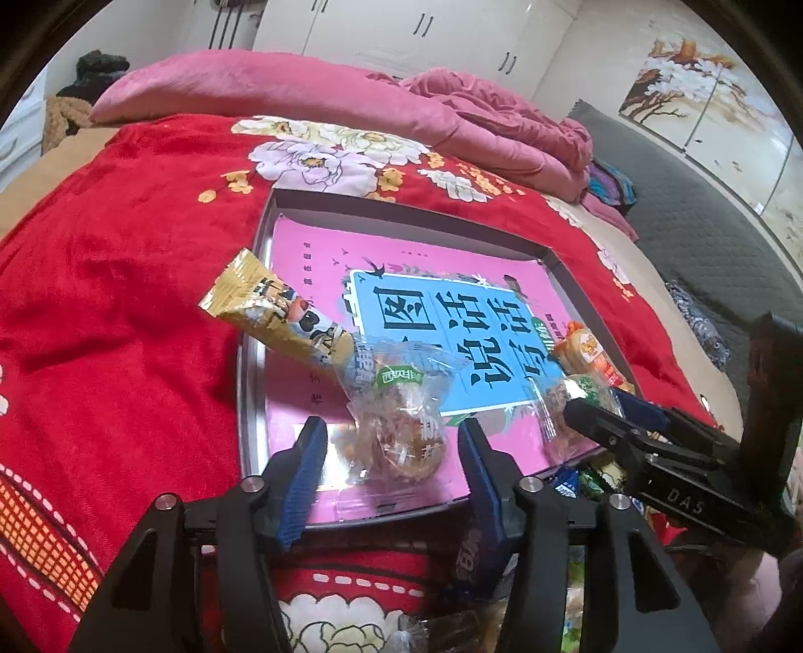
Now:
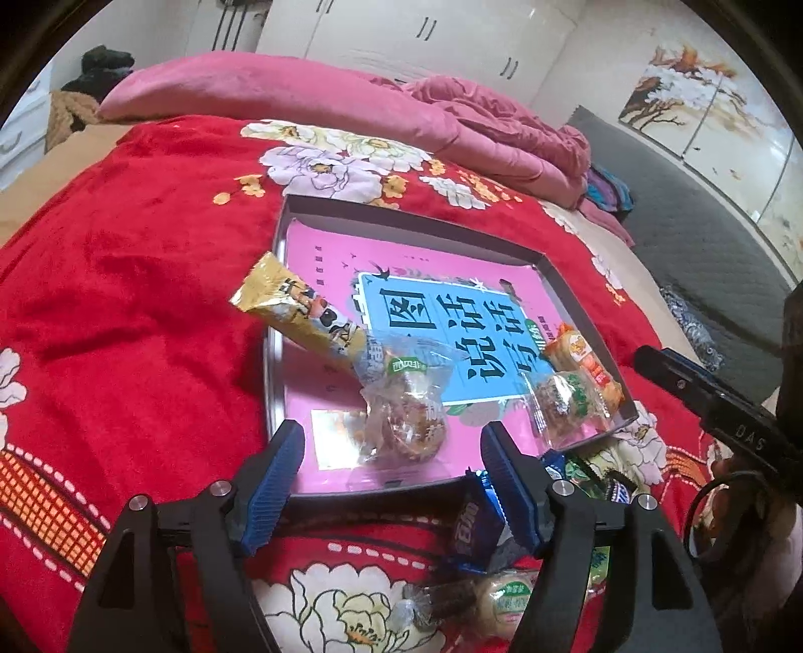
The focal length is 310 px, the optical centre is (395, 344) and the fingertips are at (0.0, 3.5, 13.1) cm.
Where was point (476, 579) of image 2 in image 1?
[479, 608]
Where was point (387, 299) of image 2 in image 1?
[381, 298]
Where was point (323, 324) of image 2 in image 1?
[303, 329]
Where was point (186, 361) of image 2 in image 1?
[162, 371]
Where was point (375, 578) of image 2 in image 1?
[366, 609]
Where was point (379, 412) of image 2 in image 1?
[369, 429]
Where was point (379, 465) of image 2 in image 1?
[370, 488]
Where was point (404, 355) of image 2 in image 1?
[396, 364]
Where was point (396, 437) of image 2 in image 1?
[387, 458]
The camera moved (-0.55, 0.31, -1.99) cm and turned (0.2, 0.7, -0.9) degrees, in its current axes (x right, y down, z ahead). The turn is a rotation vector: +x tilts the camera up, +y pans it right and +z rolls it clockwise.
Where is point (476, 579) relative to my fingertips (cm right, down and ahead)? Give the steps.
Match in image 1: (479, 608)
Lens distortion: too large to triangulate
Estimated depth ≈ 11.7 cm
Right of the camera ≈ 4.0 cm
Down from the camera ≈ 11.6 cm
From the fingertips = (right, down, depth) − fingertips = (4.0, 11.6, 11.7) − (0.0, 3.5, 13.1) = (4.0, 8.1, -1.4) cm
Is that point where the fingertips would close? no
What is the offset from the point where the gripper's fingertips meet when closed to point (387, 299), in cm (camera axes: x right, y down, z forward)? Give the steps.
Match in image 1: (381, 298)
Lens distortion: small
Corrected for the turn = (381, 298) rotated by (-0.2, -0.7, 0.9) degrees = (378, 299)
Disparity in x = 378 − 387 = -9 px, too small to triangulate
Estimated depth ≈ 23.2 cm
Right of the camera = (x − centre x) × depth / focal length = (387 − 395) × 23.2 / 310 = -0.6 cm
Down from the camera = (y − centre y) × depth / focal length = (299 − 344) × 23.2 / 310 = -3.4 cm
From the fingertips = (right, down, depth) − fingertips = (-0.6, -3.4, 23.2) − (0.0, 3.5, 13.1) = (-0.6, -6.9, 10.1) cm
Is that point where the fingertips would close? no
